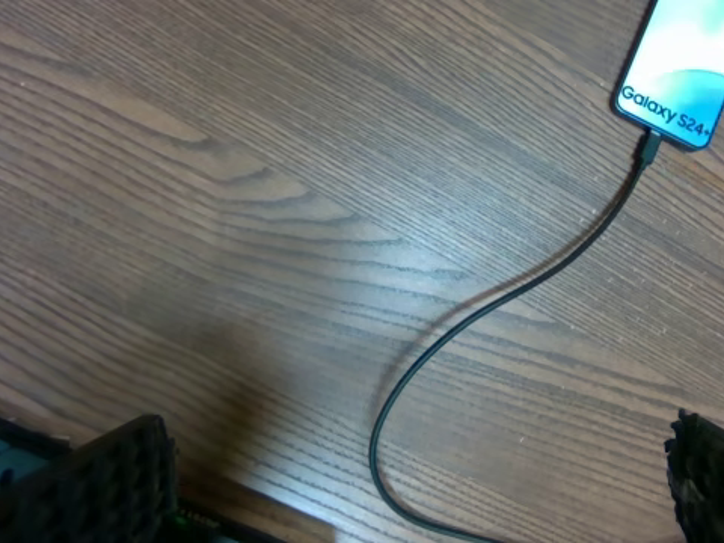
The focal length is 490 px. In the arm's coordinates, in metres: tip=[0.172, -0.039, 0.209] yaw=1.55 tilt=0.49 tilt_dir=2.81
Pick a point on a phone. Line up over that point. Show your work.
Phone: pixel (697, 32)
Spot straight below the gripper: (350, 327)
Gap right in the image ≈ 0.235 m
Gap up in the image ≈ 0.205 m
Image right, in the arm's axes = (cos(yaw), sin(yaw)) = (cos(1.55), sin(1.55)) = (0.021, 1.000)
Image up, in the arm's axes = (-sin(yaw), cos(yaw)) = (-1.000, 0.021)
Move = gap right × image right + gap up × image up = 0.235 × (0.021, 1.000) + 0.205 × (-1.000, 0.021) = (-0.200, 0.239) m
New position = tip + move = (0.172, -0.039) + (-0.200, 0.239) = (-0.028, 0.200) m
Distance to move = √((-0.200)² + 0.239²) = 0.312 m
Lined up already (within 0.02 m)? 0.312 ≥ 0.02, so no
